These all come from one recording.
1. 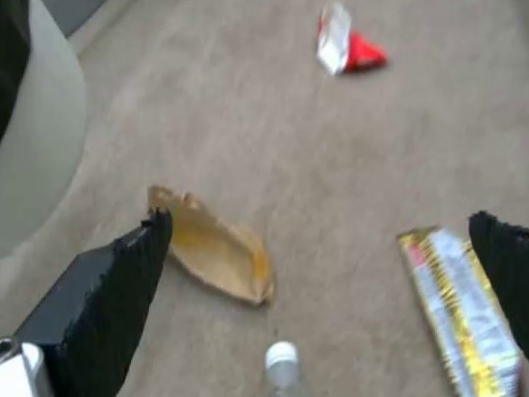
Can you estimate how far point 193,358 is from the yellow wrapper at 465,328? About 11.2 inches
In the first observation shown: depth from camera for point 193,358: About 15.8 inches
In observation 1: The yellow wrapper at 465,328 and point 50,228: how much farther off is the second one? About 9.8 inches
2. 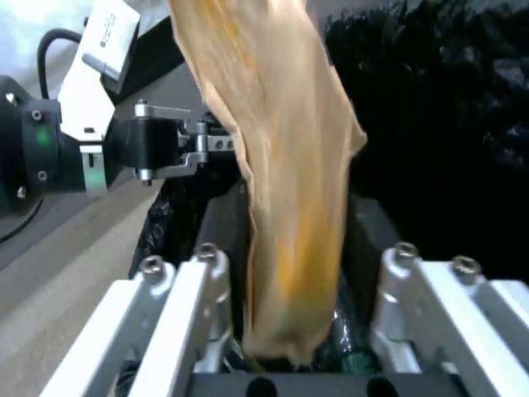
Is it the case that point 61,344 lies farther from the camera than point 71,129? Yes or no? Yes
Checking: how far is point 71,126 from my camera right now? About 6.8 inches
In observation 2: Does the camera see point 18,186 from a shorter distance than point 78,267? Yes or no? Yes
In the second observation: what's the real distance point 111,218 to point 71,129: About 24.1 inches
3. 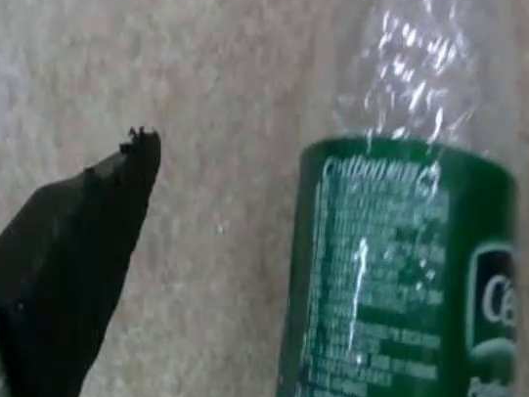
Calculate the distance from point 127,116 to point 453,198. About 5.1 inches
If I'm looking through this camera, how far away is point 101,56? About 7.5 inches
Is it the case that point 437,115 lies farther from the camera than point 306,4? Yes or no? No
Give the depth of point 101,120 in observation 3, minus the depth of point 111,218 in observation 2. -20.5 inches
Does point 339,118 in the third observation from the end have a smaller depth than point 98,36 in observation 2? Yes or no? No
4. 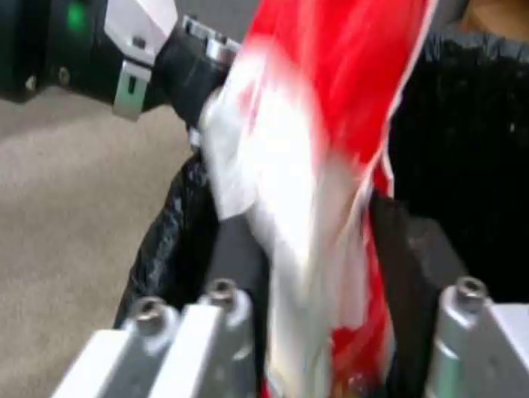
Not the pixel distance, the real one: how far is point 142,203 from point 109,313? About 5.7 inches
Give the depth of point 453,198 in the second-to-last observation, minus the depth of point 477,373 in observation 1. -8.4 inches
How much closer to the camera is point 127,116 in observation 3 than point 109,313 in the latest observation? 13.1 inches
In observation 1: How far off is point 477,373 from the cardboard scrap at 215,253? About 11.3 inches
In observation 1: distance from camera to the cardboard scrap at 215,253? About 17.0 inches
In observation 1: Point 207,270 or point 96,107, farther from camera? Point 96,107
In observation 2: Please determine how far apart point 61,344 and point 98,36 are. About 22.5 inches
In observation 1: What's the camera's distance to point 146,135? About 26.8 inches
